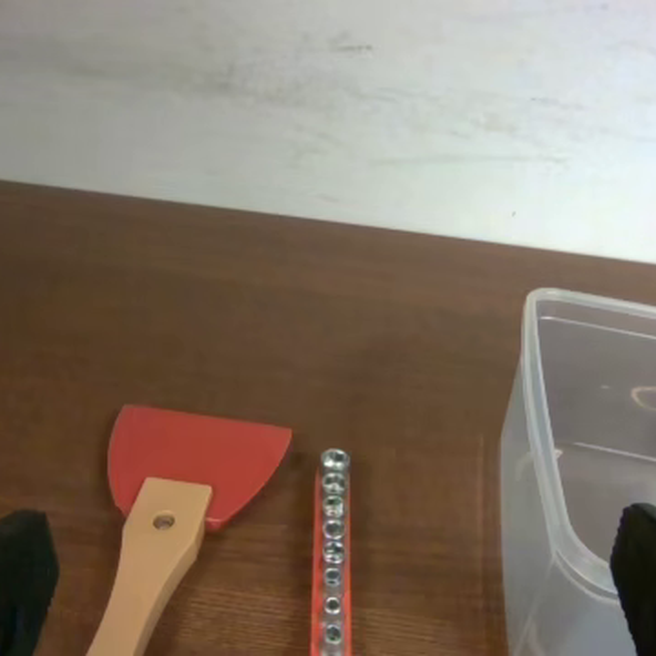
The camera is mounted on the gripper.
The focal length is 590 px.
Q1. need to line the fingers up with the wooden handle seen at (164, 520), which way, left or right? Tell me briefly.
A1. Left.

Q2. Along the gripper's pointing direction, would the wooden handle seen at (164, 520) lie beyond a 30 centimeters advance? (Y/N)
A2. N.

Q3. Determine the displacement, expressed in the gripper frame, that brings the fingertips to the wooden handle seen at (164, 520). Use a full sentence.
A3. You'd move 8.0 centimeters to the left, 12.9 centimeters down and 13.7 centimeters forward.

